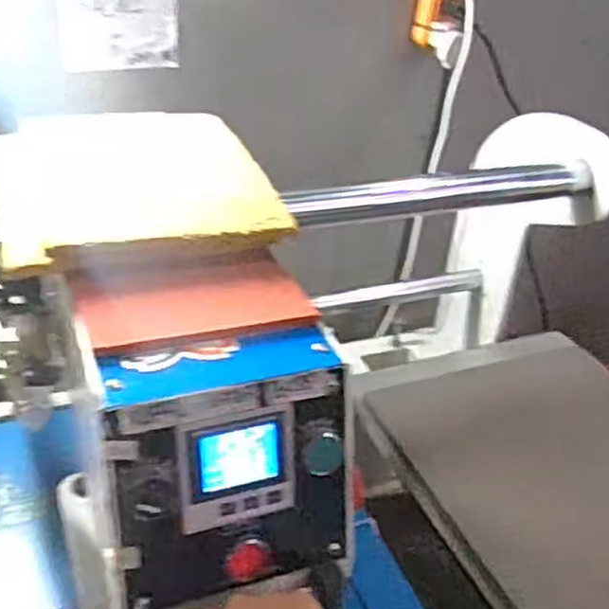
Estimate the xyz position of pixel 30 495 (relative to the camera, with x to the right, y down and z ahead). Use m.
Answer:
(-0.286, 0.200, 0.784)

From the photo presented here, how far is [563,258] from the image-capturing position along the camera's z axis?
1954mm

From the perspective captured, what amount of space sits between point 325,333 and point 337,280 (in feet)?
2.727

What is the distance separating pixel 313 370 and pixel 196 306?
10.3 centimetres

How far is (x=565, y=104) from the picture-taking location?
1.763 meters

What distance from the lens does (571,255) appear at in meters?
1.938

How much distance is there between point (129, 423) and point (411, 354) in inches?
39.59

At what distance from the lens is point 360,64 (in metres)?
1.130

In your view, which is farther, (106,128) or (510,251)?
(510,251)

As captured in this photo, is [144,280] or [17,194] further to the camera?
[17,194]

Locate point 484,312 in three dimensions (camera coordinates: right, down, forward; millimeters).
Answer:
(303, 12, 1263)

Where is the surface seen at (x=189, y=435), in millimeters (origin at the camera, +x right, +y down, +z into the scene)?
(-68, 77, 442)

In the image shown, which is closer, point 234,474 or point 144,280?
point 234,474

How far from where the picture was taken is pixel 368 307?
4.425 feet

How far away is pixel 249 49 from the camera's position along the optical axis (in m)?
1.055

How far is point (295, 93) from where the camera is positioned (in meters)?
1.112

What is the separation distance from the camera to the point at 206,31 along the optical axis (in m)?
1.026

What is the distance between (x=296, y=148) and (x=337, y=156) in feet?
0.231

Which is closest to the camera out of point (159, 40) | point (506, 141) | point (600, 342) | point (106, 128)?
point (106, 128)

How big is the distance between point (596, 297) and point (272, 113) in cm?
117.9

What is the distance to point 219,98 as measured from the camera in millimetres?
1079

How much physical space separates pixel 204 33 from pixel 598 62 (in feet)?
3.440

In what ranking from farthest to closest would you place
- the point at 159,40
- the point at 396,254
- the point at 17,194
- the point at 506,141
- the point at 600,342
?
the point at 600,342 > the point at 396,254 > the point at 506,141 > the point at 159,40 > the point at 17,194
